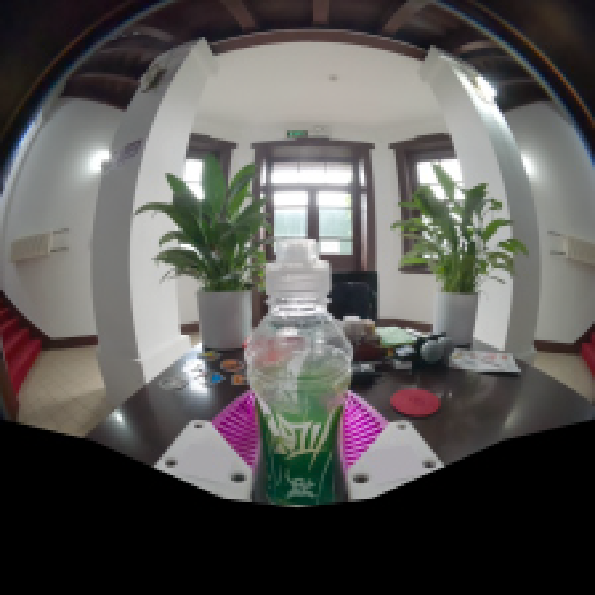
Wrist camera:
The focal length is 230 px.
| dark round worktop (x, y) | column 160, row 399 |
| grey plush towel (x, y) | Not in this picture |
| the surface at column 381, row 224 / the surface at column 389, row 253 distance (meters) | 0.5 |
